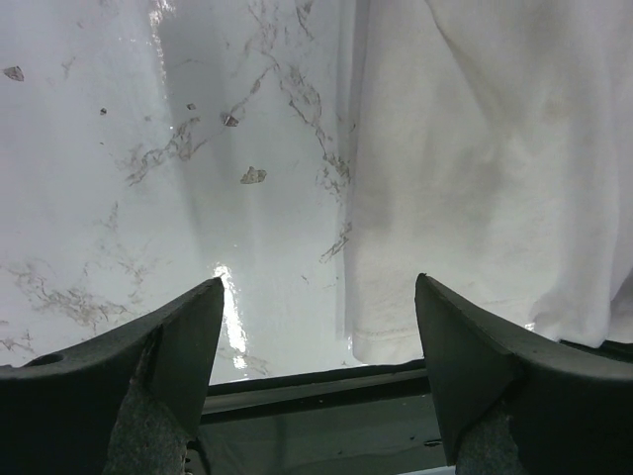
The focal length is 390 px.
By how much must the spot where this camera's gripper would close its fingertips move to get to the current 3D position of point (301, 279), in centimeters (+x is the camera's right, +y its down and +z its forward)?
(-0.9, 0.2, 4.9)

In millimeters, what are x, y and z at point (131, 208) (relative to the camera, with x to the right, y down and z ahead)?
(-80, -13, 162)

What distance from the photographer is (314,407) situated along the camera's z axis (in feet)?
0.88

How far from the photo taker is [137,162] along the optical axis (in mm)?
151

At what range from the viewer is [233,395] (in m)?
0.25

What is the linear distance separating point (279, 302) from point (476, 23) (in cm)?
15.2

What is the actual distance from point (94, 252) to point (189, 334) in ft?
0.30

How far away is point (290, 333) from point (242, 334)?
0.03 meters

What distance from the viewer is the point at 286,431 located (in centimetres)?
27.7

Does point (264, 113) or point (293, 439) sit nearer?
point (264, 113)

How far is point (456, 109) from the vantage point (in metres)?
0.16

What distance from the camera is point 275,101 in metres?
0.14

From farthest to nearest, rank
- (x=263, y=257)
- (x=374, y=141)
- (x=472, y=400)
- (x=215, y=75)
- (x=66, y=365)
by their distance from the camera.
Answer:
(x=263, y=257) → (x=374, y=141) → (x=215, y=75) → (x=472, y=400) → (x=66, y=365)

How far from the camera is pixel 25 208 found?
0.15m

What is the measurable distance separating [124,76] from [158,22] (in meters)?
0.02

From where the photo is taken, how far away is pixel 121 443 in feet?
0.24

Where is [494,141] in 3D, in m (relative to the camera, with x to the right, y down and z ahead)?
(0.075, -0.043, 0.168)

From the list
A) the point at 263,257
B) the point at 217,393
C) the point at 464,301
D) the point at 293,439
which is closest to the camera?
the point at 464,301

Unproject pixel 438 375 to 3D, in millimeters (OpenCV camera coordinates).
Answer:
(36, 42, 120)

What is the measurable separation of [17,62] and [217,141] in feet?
0.22

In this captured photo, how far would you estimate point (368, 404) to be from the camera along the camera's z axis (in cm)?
27.3

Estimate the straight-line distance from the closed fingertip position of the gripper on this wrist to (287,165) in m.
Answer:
0.05

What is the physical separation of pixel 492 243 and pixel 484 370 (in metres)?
0.13

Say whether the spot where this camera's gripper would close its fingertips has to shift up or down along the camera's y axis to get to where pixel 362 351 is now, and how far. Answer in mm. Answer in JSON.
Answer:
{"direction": "down", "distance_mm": 44}

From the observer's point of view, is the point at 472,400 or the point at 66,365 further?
the point at 472,400

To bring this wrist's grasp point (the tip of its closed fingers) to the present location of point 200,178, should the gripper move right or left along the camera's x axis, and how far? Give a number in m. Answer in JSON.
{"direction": "left", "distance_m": 0.048}

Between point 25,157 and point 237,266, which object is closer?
point 25,157
